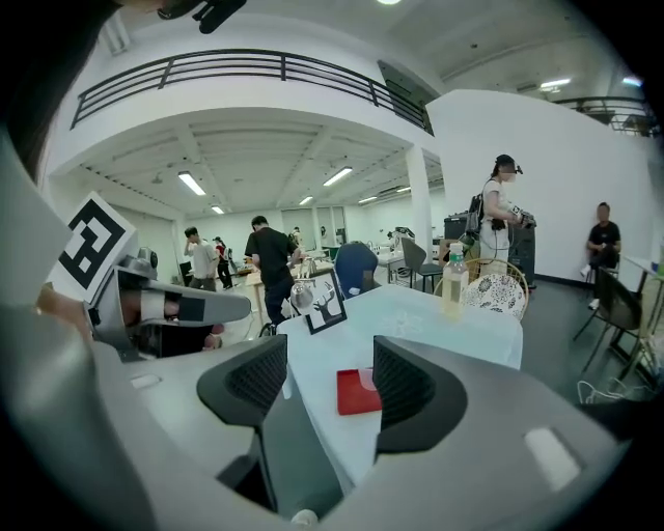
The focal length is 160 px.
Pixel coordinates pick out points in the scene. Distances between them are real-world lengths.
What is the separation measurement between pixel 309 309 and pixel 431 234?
2748mm

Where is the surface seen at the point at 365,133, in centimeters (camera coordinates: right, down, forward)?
(49.6, -181.0, 182.2)

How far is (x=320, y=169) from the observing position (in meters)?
3.450

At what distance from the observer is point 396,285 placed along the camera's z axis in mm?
781

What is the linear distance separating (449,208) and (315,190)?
373.6cm

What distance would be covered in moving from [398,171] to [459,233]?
2.619 m

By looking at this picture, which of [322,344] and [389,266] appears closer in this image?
[322,344]

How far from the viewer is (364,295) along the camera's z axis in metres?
0.743

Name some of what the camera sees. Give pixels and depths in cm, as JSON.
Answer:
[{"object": "tray", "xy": [354, 391], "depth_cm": 26.6}]

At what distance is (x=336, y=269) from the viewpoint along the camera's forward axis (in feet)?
4.833

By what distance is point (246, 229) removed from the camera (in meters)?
5.012

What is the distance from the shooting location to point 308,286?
395 mm

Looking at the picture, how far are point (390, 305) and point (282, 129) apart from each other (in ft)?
8.536

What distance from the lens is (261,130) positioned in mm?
1741

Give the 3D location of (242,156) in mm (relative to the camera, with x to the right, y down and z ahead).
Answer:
(-1566, -1877, 2264)

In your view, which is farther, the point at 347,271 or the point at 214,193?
the point at 214,193

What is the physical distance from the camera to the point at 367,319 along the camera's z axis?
0.534 meters

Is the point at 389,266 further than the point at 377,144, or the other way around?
the point at 377,144
